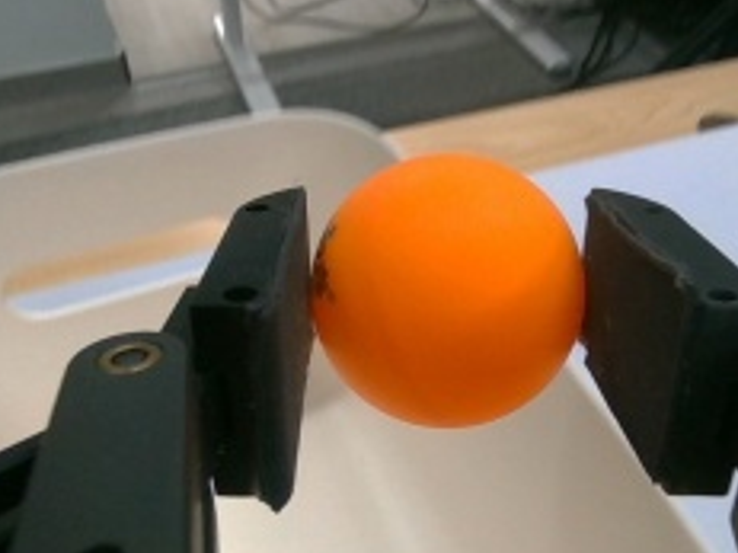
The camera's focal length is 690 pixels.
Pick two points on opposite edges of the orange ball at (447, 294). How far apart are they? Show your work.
Real span: about 4.6 cm
Edges: (447, 155), (447, 426)
Span in pixels = 426 - 155 = 271 px
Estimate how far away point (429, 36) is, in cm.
196.5
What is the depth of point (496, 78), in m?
1.84
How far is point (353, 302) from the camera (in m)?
0.11
